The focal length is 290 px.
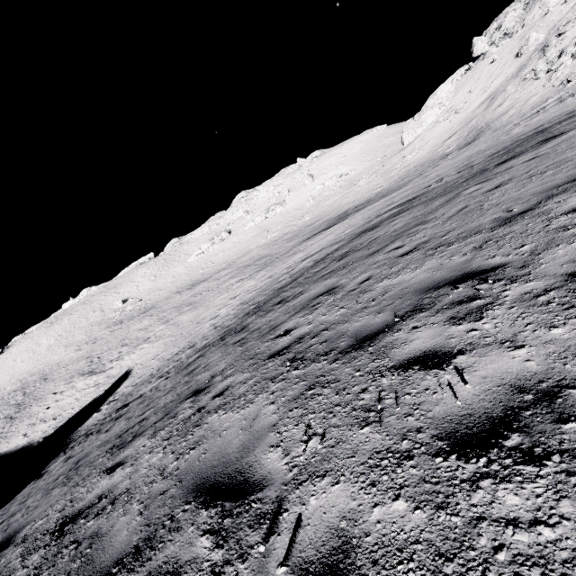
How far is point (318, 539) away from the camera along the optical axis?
6.28 ft

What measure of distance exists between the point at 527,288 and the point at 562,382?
1.57 m

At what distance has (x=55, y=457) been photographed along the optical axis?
16.4 metres

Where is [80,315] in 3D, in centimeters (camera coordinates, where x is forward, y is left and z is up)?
(6412, 4619, -611)

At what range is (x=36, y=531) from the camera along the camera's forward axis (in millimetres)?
4875

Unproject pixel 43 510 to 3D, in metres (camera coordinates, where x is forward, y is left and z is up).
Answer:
(5.74, 4.87, -4.44)

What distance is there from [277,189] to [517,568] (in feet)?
273

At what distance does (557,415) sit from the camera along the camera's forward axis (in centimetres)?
188

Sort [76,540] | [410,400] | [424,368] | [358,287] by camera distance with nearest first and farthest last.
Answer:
[410,400], [424,368], [76,540], [358,287]

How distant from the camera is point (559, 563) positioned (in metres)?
1.28

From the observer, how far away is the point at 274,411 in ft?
12.0

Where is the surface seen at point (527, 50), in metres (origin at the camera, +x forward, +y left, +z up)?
(39.19, -32.64, 32.27)

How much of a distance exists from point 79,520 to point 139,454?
3.74 feet

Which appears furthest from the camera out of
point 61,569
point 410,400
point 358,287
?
point 358,287

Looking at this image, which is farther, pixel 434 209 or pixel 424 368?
pixel 434 209

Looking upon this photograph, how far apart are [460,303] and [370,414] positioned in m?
1.99

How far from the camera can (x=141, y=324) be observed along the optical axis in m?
44.5

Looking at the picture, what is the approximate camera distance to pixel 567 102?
914 inches

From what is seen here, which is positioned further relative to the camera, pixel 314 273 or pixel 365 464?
pixel 314 273

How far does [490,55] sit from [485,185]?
60.3 metres

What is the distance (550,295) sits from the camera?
9.76 ft

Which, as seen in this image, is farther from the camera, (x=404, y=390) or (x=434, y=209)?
(x=434, y=209)

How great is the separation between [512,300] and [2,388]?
7159cm
